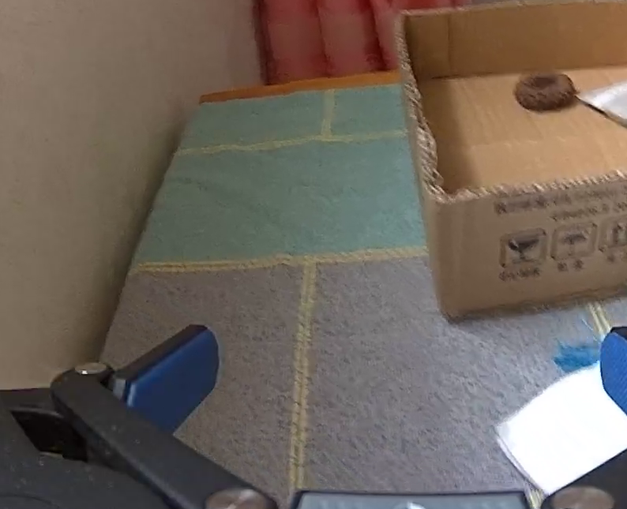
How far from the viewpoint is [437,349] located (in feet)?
0.891

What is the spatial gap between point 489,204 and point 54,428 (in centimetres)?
18.8

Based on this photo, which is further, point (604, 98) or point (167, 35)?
point (167, 35)

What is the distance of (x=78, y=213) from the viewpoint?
1.055 feet

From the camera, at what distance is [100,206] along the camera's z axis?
348 mm

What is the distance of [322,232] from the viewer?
34.8cm

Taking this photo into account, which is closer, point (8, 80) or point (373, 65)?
point (8, 80)

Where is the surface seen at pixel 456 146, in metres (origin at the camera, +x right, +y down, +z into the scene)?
(0.092, -0.070, 0.368)

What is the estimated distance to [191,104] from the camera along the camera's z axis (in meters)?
0.522

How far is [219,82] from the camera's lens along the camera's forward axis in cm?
62.5

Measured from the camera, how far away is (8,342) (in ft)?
0.804

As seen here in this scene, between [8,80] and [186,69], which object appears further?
[186,69]

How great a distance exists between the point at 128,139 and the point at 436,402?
27.1 centimetres

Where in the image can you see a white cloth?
(567,428)

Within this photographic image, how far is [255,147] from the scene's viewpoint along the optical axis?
16.84 inches

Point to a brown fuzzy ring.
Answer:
(545,91)

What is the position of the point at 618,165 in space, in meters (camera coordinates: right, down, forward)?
(0.183, -0.052, 0.318)

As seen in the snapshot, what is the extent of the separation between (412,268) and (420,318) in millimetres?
36

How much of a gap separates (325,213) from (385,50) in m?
0.566
